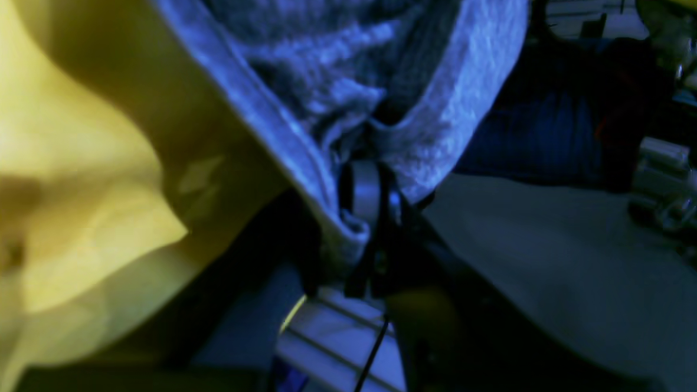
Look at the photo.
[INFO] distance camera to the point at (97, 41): 6.2 centimeters
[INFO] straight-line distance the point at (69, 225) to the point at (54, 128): 2.1 centimeters
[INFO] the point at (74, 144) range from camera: 6.4 centimeters
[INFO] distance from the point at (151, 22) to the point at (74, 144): 2.9 centimeters
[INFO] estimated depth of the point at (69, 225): 6.8 centimeters
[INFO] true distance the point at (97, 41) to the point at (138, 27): 0.8 centimeters
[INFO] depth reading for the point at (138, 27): 6.5 centimeters
